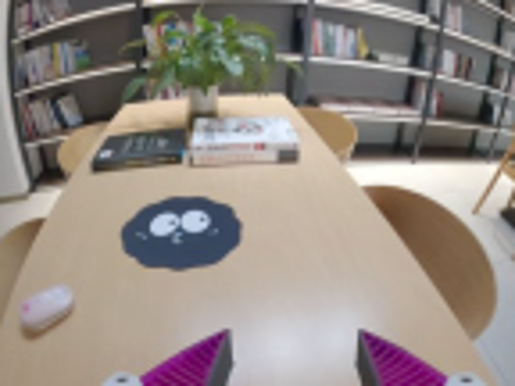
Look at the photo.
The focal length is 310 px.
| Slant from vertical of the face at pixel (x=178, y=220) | 90 deg |
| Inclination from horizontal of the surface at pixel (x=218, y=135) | 1 deg |
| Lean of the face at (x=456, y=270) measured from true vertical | 25 deg |
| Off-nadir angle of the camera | 58 deg |
